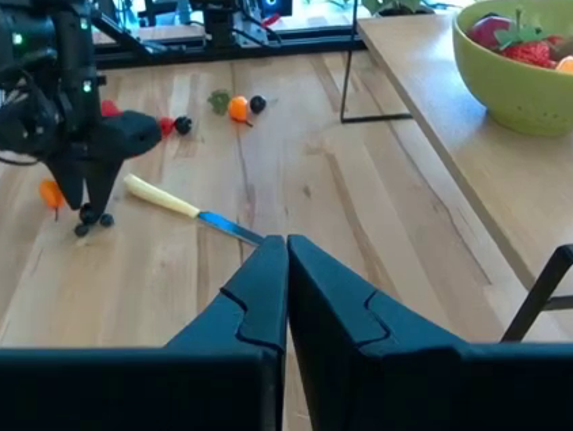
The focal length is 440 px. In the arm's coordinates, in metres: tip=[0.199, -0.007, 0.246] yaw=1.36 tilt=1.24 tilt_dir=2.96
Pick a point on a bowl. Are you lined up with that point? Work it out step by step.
Bowl: pixel (545, 102)
Spot straight below the gripper: below the image
Gap right in the image: about 0.176 m
Gap up in the image: about 0.183 m
Image right, in the arm's axes = (cos(yaw), sin(yaw)) = (cos(1.36), sin(1.36)) = (0.209, 0.978)
Image up, in the arm's axes = (-sin(yaw), cos(yaw)) = (-0.978, 0.209)
Move = gap right * image right + gap up * image up = 0.176 * (0.209, 0.978) + 0.183 * (-0.978, 0.209) = (-0.142, 0.210) m
Goal = tip + move = (0.199, -0.007) + (-0.142, 0.210) = (0.057, 0.203) m
Distance to move = sqrt((-0.142)^2 + 0.210^2) = 0.254 m
Lined up (within 0.02 m)? 0.254 >= 0.02, so no
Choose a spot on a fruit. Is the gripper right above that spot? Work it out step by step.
Fruit: pixel (572, 64)
Spot straight below the gripper: below the image
Gap right in the image: about 0.191 m
Gap up in the image: about 0.192 m
Image right, in the arm's axes = (cos(yaw), sin(yaw)) = (cos(1.36), sin(1.36)) = (0.209, 0.978)
Image up, in the arm's axes = (-sin(yaw), cos(yaw)) = (-0.978, 0.209)
Move = gap right * image right + gap up * image up = 0.191 * (0.209, 0.978) + 0.192 * (-0.978, 0.209) = (-0.148, 0.227) m
Goal = tip + move = (0.199, -0.007) + (-0.148, 0.227) = (0.051, 0.220) m
Distance to move = sqrt((-0.148)^2 + 0.227^2) = 0.271 m
Lined up (within 0.02 m)? 0.271 >= 0.02, so no
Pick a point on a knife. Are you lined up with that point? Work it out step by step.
Knife: pixel (143, 191)
Spot straight below the gripper: below the image
Gap right in the image: about -0.157 m
Gap up in the image: about 0.318 m
Image right, in the arm's axes = (cos(yaw), sin(yaw)) = (cos(1.36), sin(1.36)) = (0.209, 0.978)
Image up, in the arm's axes = (-sin(yaw), cos(yaw)) = (-0.978, 0.209)
Move = gap right * image right + gap up * image up = -0.157 * (0.209, 0.978) + 0.318 * (-0.978, 0.209) = (-0.344, -0.087) m
Goal = tip + move = (0.199, -0.007) + (-0.344, -0.087) = (-0.145, -0.094) m
Distance to move = sqrt((-0.344)^2 + (-0.087)^2) = 0.355 m
Lined up (within 0.02 m)? 0.355 >= 0.02, so no
